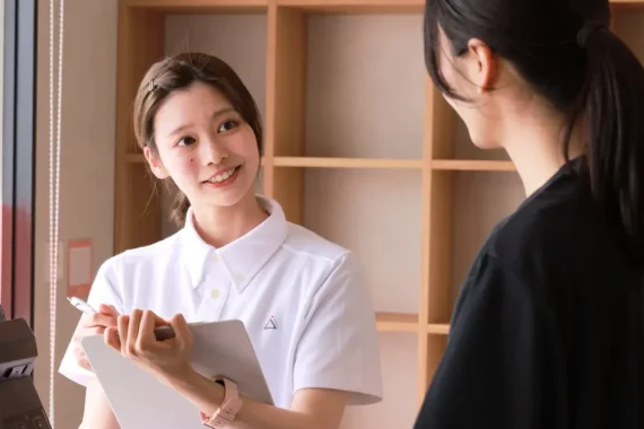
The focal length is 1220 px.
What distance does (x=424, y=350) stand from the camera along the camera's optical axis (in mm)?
3182

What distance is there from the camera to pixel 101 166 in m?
3.20

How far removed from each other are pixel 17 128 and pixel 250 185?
1161mm

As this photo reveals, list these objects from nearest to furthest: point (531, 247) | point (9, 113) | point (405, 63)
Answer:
point (531, 247)
point (9, 113)
point (405, 63)

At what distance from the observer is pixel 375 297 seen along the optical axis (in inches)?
138

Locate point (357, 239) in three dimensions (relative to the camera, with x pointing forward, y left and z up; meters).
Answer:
(3.52, -0.10, -0.07)

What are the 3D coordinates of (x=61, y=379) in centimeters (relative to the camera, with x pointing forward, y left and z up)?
(289, 63, -40)

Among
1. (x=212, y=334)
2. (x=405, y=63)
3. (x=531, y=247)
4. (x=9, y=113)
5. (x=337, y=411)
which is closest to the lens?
(x=531, y=247)

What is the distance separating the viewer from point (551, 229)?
1.06 meters

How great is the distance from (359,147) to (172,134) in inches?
68.0

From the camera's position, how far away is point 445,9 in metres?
1.12

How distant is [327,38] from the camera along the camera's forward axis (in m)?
3.52

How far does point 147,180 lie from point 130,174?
81 millimetres

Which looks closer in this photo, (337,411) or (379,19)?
(337,411)

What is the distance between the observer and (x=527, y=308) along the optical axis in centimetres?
104

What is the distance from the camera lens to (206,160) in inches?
70.8

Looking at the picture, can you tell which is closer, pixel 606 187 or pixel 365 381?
pixel 606 187

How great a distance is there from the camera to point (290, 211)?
3416mm

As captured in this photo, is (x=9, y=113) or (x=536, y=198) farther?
(x=9, y=113)

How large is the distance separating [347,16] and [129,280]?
6.04 ft

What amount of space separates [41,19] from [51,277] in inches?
23.9

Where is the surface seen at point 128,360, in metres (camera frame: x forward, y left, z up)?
(1.43, 0.23, -0.17)

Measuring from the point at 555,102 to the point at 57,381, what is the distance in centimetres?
202
